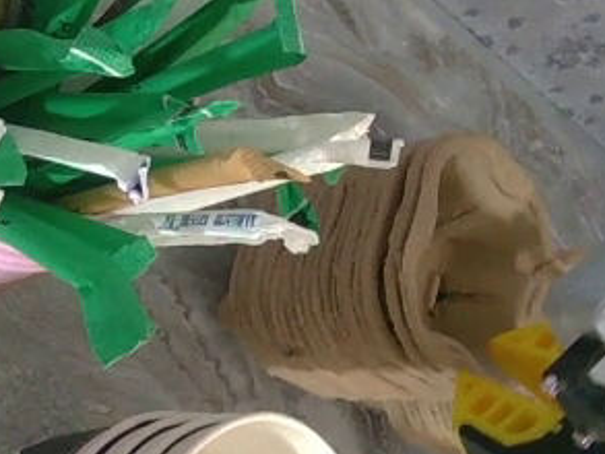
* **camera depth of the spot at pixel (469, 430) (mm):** 295
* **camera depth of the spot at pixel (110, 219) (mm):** 209
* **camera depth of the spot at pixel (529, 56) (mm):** 688
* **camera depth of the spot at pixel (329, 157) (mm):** 196
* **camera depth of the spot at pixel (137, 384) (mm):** 392
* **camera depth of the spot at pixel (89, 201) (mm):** 215
